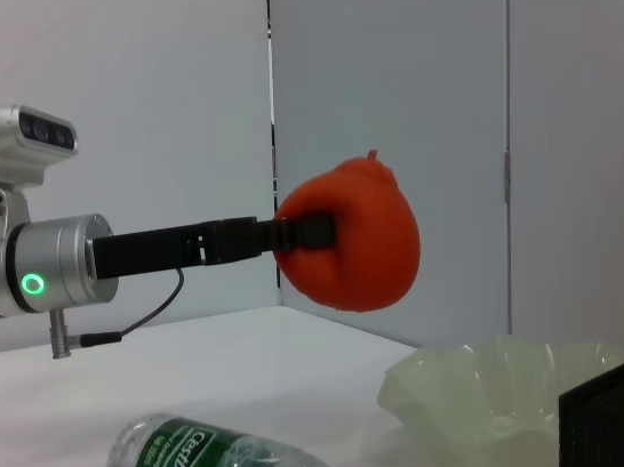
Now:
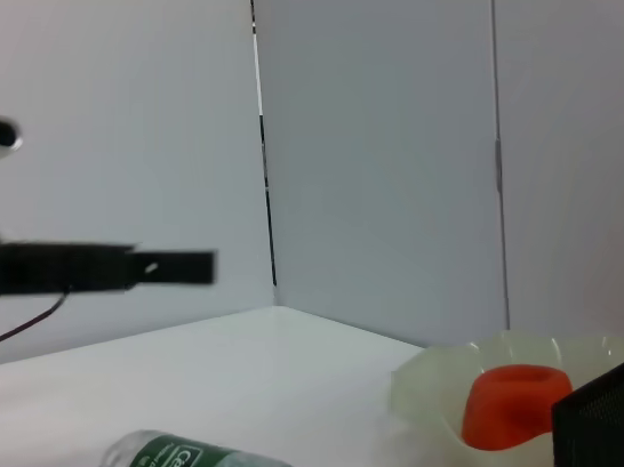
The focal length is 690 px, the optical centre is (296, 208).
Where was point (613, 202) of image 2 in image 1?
[618, 214]
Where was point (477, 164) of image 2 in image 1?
[485, 173]
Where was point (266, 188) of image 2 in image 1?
[275, 193]
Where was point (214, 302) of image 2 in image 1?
[222, 299]
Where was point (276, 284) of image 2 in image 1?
[279, 286]
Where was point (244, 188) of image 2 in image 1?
[252, 189]
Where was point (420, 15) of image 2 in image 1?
[435, 25]
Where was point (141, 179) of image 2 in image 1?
[152, 176]
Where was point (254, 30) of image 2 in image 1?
[269, 35]
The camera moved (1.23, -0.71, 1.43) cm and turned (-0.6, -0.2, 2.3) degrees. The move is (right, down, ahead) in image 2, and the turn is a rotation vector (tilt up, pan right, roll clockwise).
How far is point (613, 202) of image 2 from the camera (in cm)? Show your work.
In image 1: (618, 214)
Lens distortion: small
With the camera's turn undone = (618, 214) rotated by (0.6, 0.2, -2.3) degrees = (621, 194)
Disparity in x = 621 − 613 = 8 px, too small to triangulate
Estimated depth ≈ 53.7 cm
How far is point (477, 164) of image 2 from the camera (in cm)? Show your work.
In image 1: (485, 173)
Lens distortion: small
With the camera's turn undone = (485, 173) rotated by (0.6, 0.2, -2.3) degrees = (486, 158)
Disparity in x = 486 − 477 = 9 px, too small to triangulate
Estimated depth ≈ 64.6 cm
